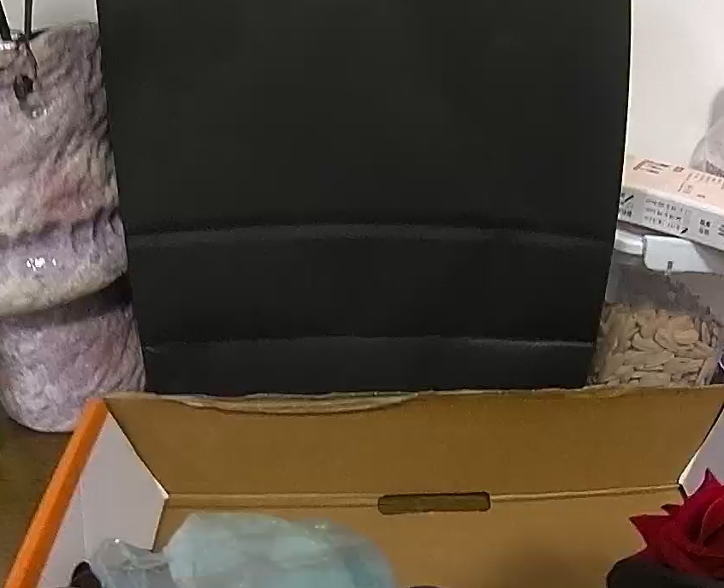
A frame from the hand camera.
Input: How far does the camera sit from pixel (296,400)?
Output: Around 11.5 inches
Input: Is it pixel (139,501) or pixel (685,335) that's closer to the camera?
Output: Pixel (139,501)
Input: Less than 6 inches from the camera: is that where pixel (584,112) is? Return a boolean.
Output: False
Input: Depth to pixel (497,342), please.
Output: Around 13.9 inches
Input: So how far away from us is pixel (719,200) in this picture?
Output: Around 12.8 inches
